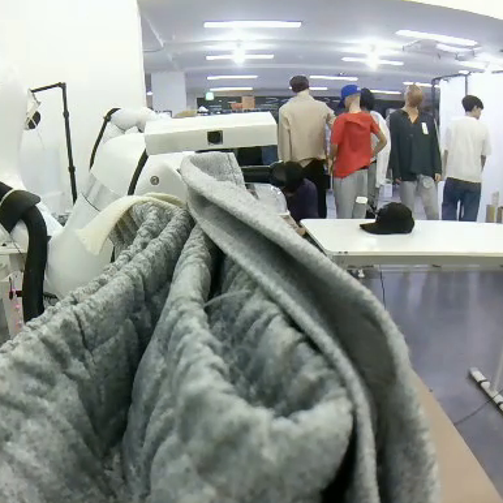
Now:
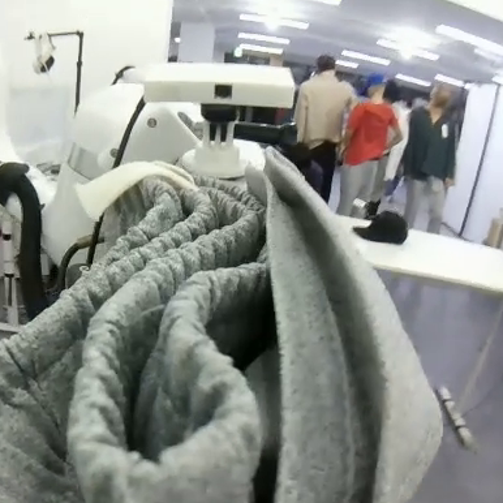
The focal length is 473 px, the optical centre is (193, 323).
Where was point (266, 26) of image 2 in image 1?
[233, 62]
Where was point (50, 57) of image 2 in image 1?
[36, 113]
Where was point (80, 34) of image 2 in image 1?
[62, 85]
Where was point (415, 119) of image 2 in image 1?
[394, 122]
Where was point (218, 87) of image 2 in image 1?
moved
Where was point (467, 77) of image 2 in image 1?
[434, 75]
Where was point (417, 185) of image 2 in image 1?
[409, 186]
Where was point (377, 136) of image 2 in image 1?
[361, 144]
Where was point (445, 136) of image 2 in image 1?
[426, 133]
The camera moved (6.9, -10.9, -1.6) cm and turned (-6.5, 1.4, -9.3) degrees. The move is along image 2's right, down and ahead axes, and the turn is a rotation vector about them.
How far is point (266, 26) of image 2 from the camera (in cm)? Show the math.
Match in image 1: (233, 62)
Lens distortion: too large to triangulate
Depth ≈ 429.1 cm
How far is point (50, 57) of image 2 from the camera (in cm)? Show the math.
Match in image 1: (36, 113)
Lens distortion: too large to triangulate
Depth ≈ 218.5 cm
